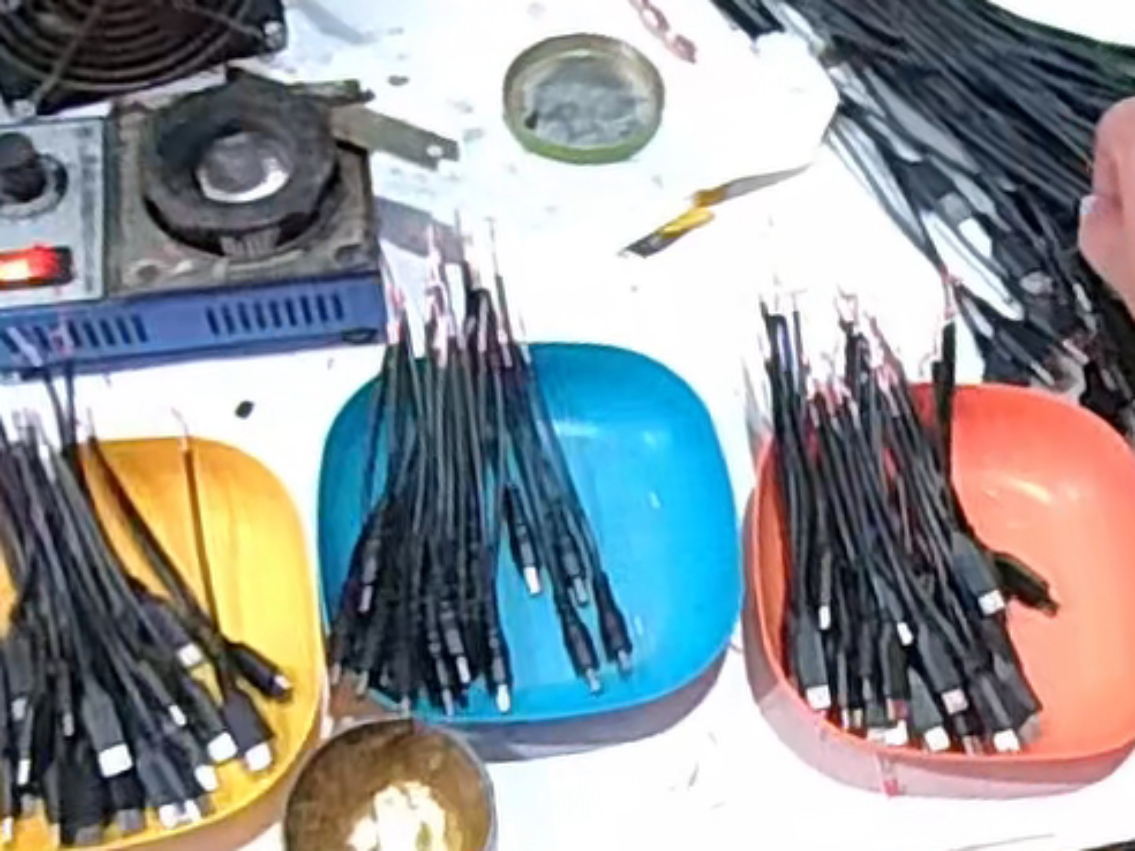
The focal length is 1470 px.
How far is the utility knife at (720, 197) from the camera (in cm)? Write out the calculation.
Edges: (641, 257), (809, 163)
Actual size parallel to the image plane: about 7.8 cm
Size in pixels = sqrt((809 - 641)^2 + (257 - 163)^2) = 193 px
Distance from the camera = focal length * actual size / size in pixels = 1470 * 7.8 / 193 = 59.4 cm
